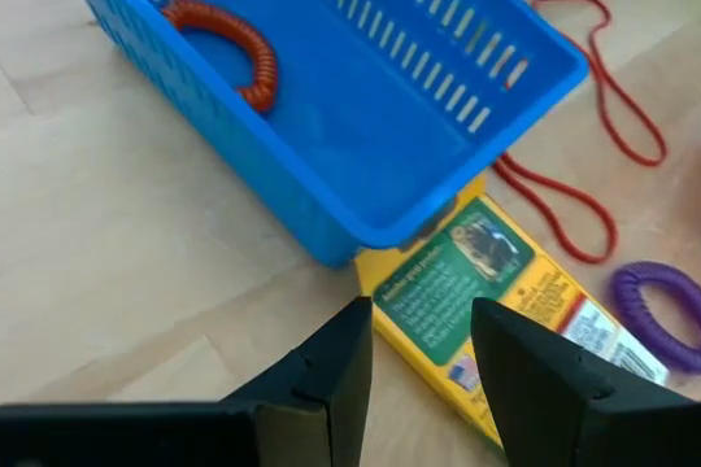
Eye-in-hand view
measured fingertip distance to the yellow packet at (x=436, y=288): 3.3 cm
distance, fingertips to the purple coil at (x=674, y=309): 13.9 cm
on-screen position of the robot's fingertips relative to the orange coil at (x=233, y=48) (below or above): below
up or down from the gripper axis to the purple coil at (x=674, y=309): down
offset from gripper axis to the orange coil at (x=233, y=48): 7.3 cm to the left, then 7.0 cm up
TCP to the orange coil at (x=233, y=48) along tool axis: 9.0 cm
